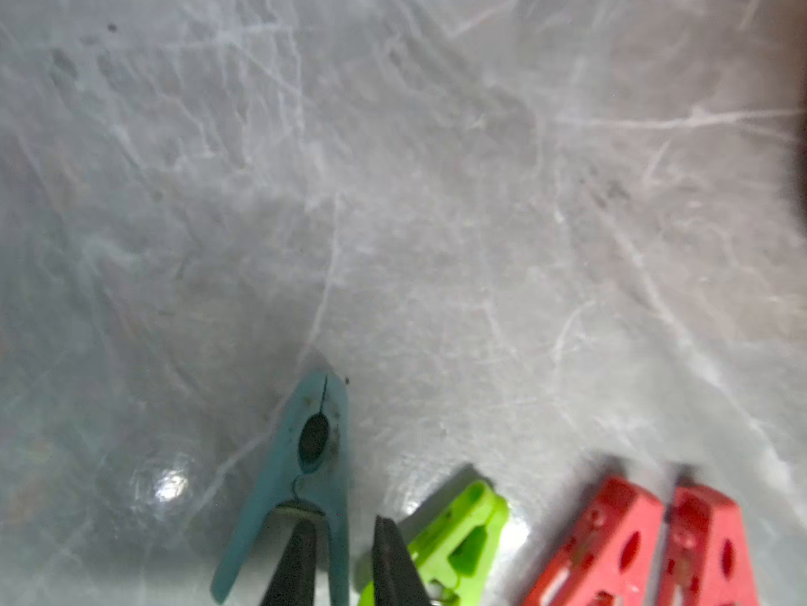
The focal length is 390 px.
Prompt: If a robot sorting these two by position mixed up its rule and ordered them left-to-right instead of right-to-left, which comes first, the lime-green clothespin at (x=451, y=547) or the teal clothespin at (x=301, y=475)?
a. the teal clothespin
b. the lime-green clothespin
Response: a. the teal clothespin

Prompt: If the picture were rotated 90 degrees clockwise, would the teal clothespin at (x=301, y=475) appear below or above the lime-green clothespin at (x=451, y=547)?
a. above
b. below
Response: a. above

